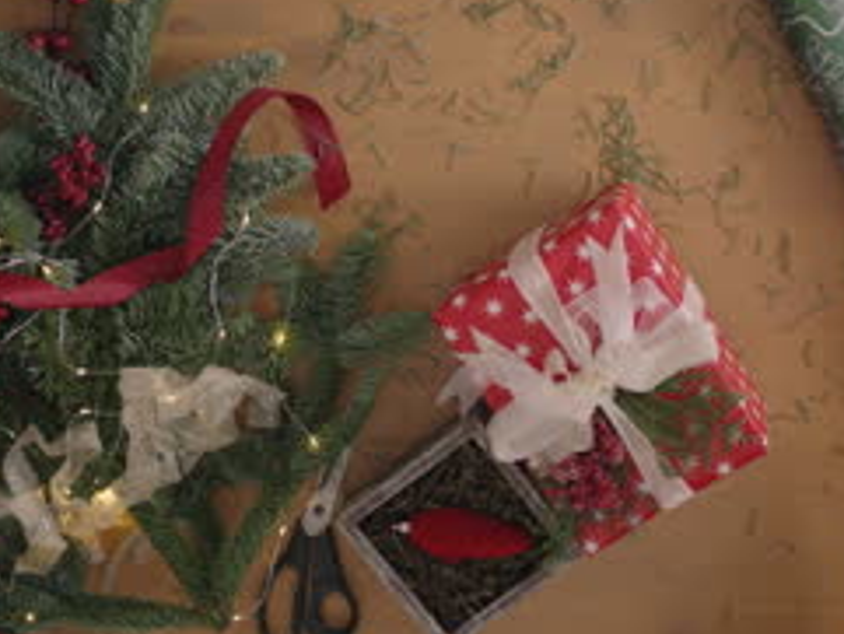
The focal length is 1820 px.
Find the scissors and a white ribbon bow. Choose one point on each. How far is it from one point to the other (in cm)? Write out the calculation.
Scissors: at (313, 579), depth: about 147.9 cm
White ribbon bow: at (586, 366), depth: about 138.1 cm
Gap across the image: about 28.5 cm
Depth gap = 147.9 - 138.1 = 9.8 cm
Total distance = sqrt(gap across the image^2 + depth gap^2) = sqrt(28.5^2 + 9.8^2) = 30.1 cm
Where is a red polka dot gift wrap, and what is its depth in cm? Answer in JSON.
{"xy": [604, 369], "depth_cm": 137.5}
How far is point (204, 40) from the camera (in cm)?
149.4
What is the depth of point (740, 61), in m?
1.51
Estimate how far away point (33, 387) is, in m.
1.42
